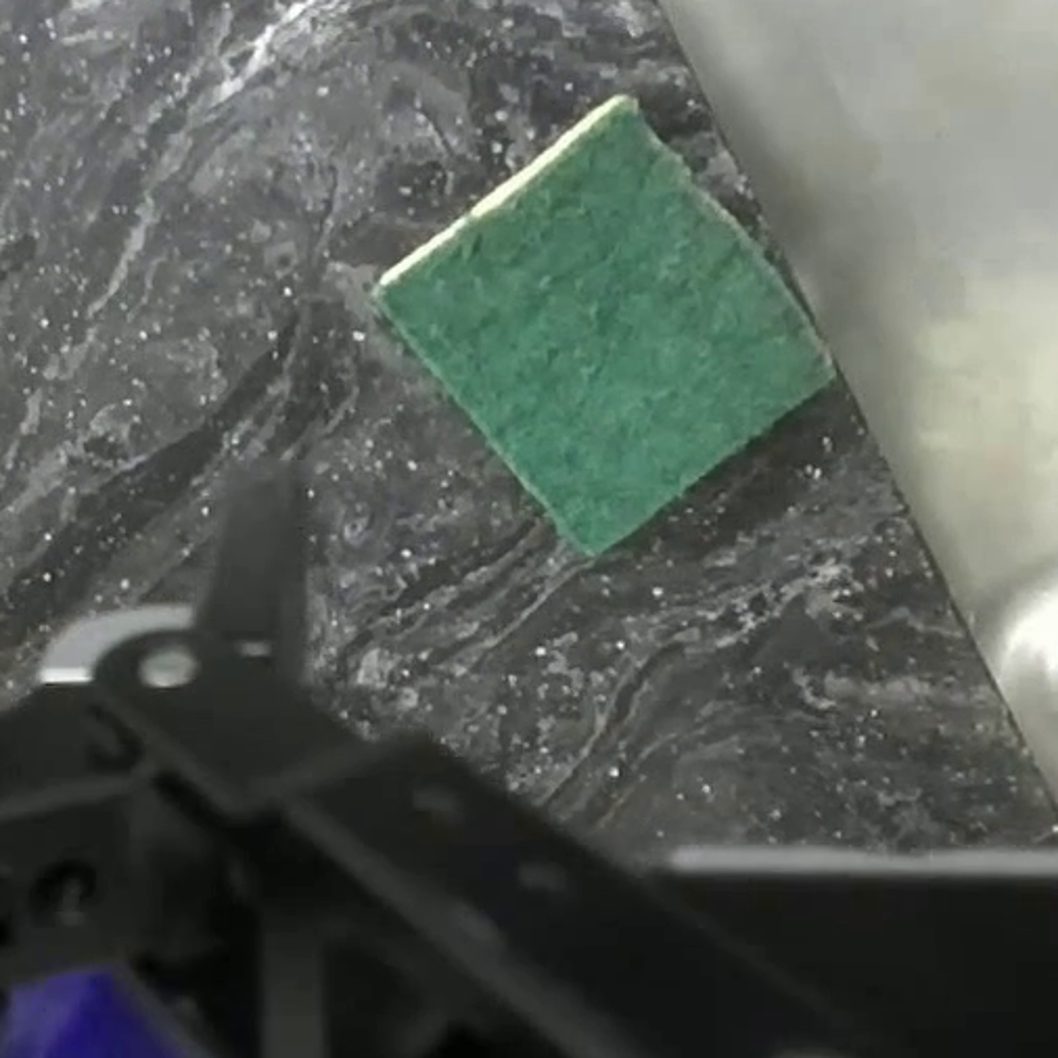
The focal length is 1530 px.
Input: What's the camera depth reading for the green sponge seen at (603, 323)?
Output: That's 340 mm.
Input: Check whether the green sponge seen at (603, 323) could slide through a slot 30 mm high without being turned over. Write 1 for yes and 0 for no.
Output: 1
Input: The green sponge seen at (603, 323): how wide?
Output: I'd say 73 mm.
